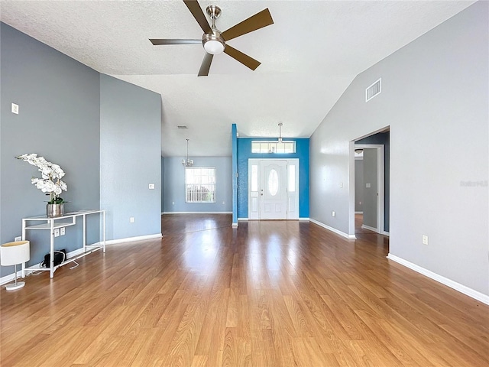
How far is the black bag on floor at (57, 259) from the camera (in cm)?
306.3
